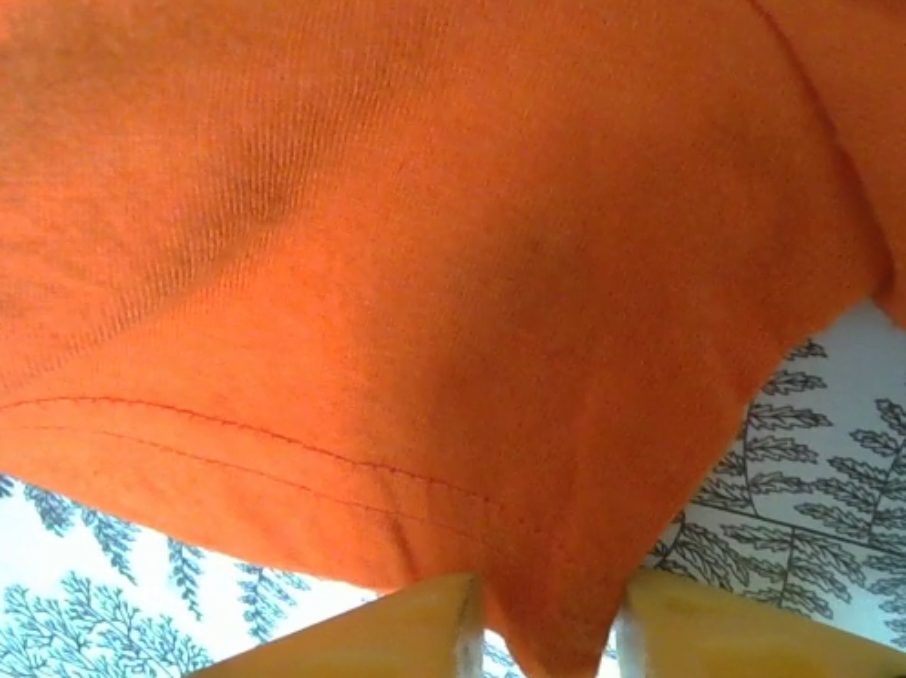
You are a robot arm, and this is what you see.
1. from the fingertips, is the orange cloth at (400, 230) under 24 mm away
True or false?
False.
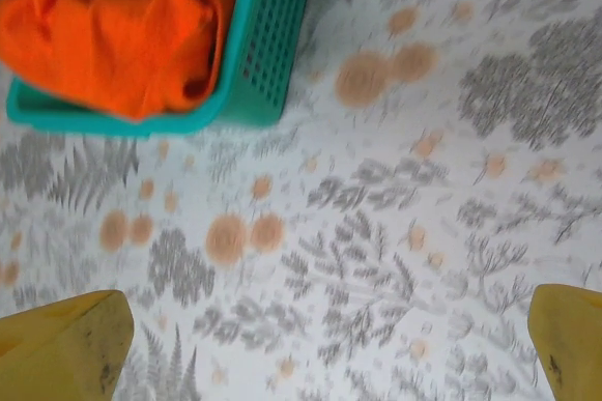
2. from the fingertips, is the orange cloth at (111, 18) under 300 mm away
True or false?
True.
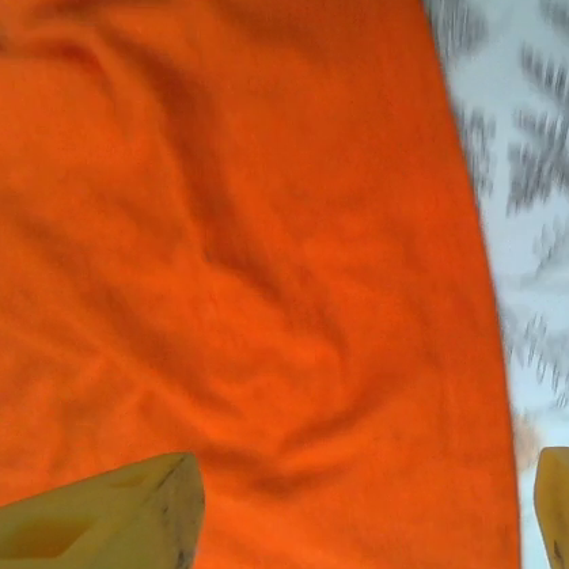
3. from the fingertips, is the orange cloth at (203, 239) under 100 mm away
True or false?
False.
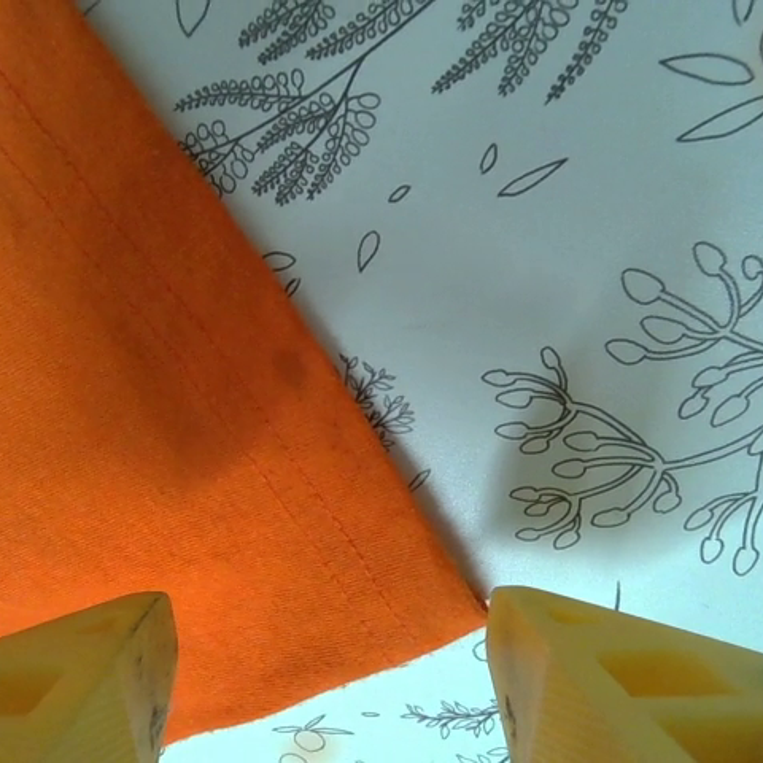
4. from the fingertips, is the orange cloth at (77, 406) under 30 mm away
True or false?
False.
